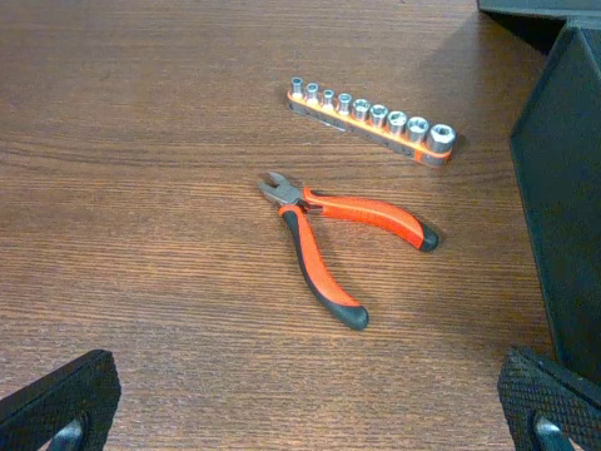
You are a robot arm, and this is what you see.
If I'm looking through this camera, how far away is the spot at x=510, y=409 (mm)? Digits only.
90

Can you tell me whether the spot at x=456, y=306 or the spot at x=43, y=176 is closer to the camera?
spot at x=456, y=306

Next, the distance between the spot at x=73, y=391 and the spot at x=456, y=306. Report lengths in mm. Digits only.
180

Camera distance of the spot at x=279, y=273 (mm)? Digits only.
224

